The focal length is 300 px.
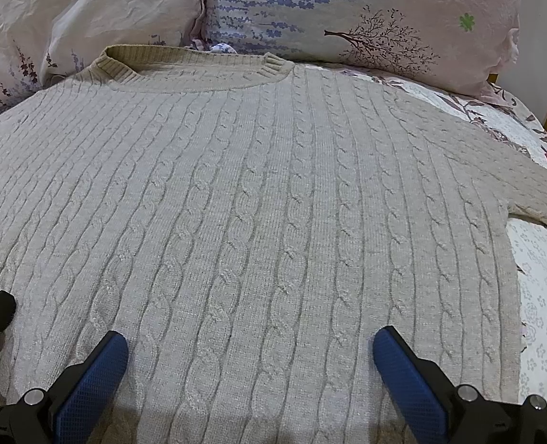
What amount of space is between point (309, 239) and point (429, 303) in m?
0.066

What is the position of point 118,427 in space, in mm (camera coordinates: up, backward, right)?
(-76, -80, -58)

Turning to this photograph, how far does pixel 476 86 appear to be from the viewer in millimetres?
305

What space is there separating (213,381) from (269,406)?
0.91 inches

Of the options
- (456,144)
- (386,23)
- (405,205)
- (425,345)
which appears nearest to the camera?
(425,345)

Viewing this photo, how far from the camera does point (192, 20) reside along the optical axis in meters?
0.276

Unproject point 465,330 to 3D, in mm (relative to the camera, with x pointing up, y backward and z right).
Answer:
(-48, -111, 92)

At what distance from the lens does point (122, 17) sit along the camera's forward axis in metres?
0.234

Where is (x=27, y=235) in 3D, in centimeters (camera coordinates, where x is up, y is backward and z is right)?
(-0.4, -13.3, -14.8)

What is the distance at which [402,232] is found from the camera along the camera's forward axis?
0.475 feet

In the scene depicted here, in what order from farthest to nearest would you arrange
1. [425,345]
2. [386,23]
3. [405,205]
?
[386,23] → [405,205] → [425,345]

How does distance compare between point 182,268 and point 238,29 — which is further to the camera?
point 238,29

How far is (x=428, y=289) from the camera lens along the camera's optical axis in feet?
0.407

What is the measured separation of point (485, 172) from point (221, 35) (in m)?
0.307

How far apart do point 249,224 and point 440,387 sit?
0.109 metres

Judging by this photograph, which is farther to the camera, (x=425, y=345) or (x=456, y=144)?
(x=456, y=144)

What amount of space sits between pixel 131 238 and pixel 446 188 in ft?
0.629

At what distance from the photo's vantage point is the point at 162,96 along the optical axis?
23.4 cm

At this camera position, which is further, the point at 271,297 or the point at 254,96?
the point at 254,96

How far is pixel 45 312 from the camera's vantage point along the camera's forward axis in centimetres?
10.5

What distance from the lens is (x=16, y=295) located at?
0.109 m

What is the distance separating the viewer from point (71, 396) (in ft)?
0.192

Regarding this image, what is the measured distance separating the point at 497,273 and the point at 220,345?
0.153 meters
